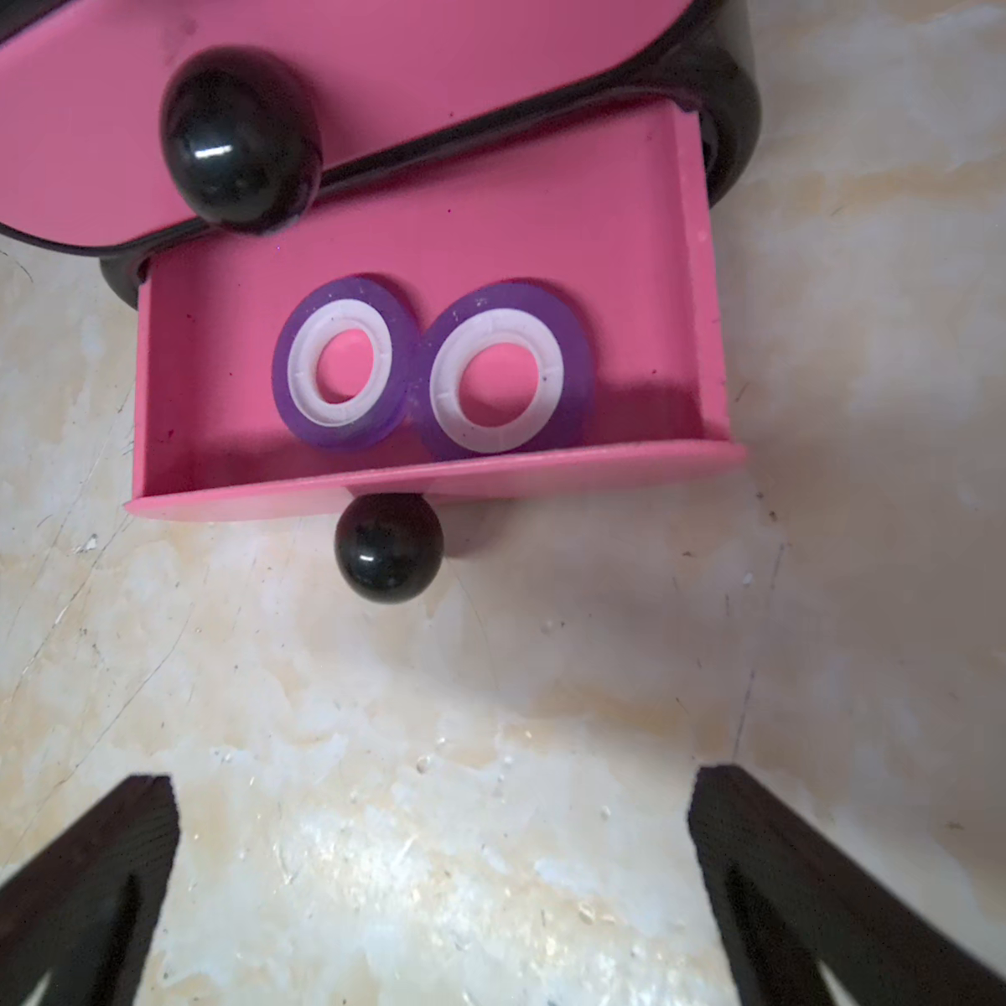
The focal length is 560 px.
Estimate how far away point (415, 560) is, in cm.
15.5
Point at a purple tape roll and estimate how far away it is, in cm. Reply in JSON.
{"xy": [356, 305], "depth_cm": 18.6}
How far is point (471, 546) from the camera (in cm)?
18.3
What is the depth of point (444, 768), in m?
0.175
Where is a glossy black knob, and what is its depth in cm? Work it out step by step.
Location: (239, 127)
Endpoints: (163, 146), (318, 134)
Apparent size = sqrt((318 - 163)^2 + (146 - 134)^2) = 155 px
Actual size: about 3.1 cm
Distance from the camera = focal length * actual size / apparent size = 560 * 3.1 / 155 = 11.2 cm
